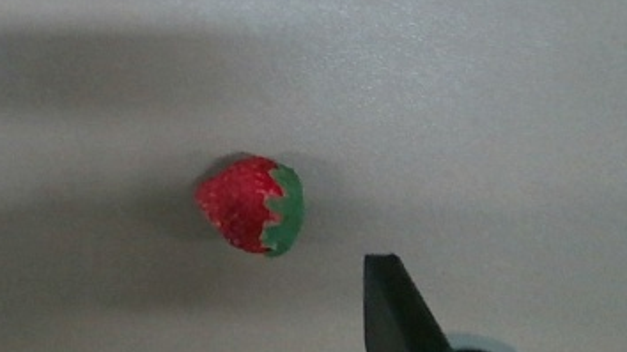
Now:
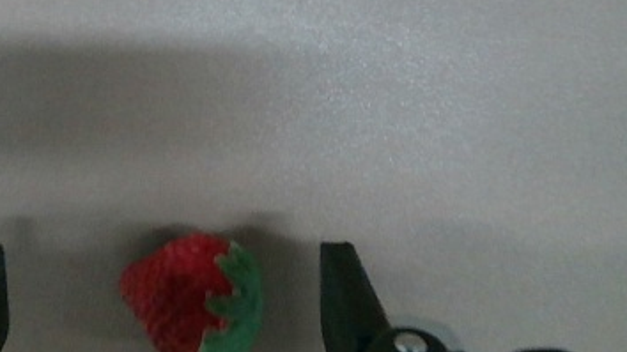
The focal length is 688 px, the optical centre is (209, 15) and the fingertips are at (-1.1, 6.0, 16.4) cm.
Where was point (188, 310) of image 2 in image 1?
[251, 209]
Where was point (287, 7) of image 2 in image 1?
out of view
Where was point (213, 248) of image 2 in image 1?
[267, 165]
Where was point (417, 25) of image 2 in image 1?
out of view
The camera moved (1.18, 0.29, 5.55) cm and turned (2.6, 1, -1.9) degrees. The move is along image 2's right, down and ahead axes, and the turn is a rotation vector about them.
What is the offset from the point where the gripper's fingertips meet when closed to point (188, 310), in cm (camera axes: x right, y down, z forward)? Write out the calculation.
Match in image 1: (251, 209)
Lens distortion: small
Without the rotation = (251, 209) rotated by (-2.6, -1, 1.9) degrees = (232, 244)
Disparity in y = 244 - 310 = -66 px
Pixels from centre = 244 - 15 = 229 px
Depth = (focal length * move down - pixels from centre * move ahead) / disparity = (688 * 0.29 - 229 * 5.55) / (-66) = (199.52 - 1270.95) / (-66) = -1071.43 / (-66) = 16.2 cm
Right of the camera = (x - centre x) * depth / focal length = (188 - 209) * 16.2 / 688 = -0.5 cm
Down from the camera = (y - centre y) * depth / focal length = (310 - 15) * 16.2 / 688 = 6.9 cm
From the fingertips = (right, down, depth) - fingertips = (-0.5, 6.9, 16.2) - (-1.1, 6.0, 16.4) = (0.6, 0.9, -0.2) cm
Between the fingers? maybe
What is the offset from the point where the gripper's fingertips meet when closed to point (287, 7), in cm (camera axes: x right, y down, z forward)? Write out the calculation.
Match in image 1: out of view, so can't triangulate
Depth: about 19.5 cm
Right of the camera = (x - centre x) * depth / focal length = (287 - 209) * 19.5 / 688 = 2.2 cm
Down from the camera = (y - centre y) * depth / focal length = (7 - 15) * 19.5 / 688 = -0.2 cm
From the fingertips = (right, down, depth) - fingertips = (2.2, -0.2, 19.5) - (-1.1, 6.0, 16.4) = (3.3, -6.2, 3.1) cm
Between the fingers? no
